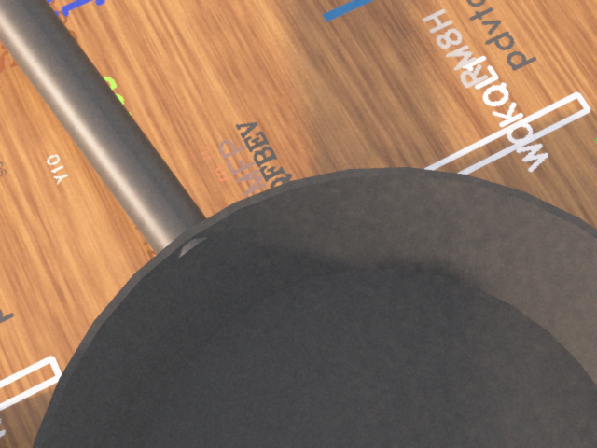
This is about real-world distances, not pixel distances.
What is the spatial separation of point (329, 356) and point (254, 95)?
4.49 inches

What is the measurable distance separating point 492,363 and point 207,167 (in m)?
0.137

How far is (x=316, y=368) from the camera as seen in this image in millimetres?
307

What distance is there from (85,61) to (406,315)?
15.1 cm

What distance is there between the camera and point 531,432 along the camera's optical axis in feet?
0.986

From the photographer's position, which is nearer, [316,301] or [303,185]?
[303,185]

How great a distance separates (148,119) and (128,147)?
0.201 feet

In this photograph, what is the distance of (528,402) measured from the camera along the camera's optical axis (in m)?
0.304

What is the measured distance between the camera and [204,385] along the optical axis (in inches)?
12.00

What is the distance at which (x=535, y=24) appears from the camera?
13.93 inches

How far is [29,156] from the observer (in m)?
0.335

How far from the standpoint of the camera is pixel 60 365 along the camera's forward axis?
0.311 metres

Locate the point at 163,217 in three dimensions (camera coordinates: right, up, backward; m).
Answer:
(-0.046, 0.002, -0.280)

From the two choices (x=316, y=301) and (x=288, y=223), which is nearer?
(x=288, y=223)

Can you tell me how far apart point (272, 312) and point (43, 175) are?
11.1 cm

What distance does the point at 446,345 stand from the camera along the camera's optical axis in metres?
0.310

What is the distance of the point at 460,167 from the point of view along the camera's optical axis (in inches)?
13.17

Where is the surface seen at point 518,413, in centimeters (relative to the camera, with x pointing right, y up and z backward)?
(8.2, -7.1, -30.2)

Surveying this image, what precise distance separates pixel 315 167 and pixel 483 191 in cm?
7.7

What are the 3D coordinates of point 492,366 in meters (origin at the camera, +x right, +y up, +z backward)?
(0.073, -0.054, -0.307)
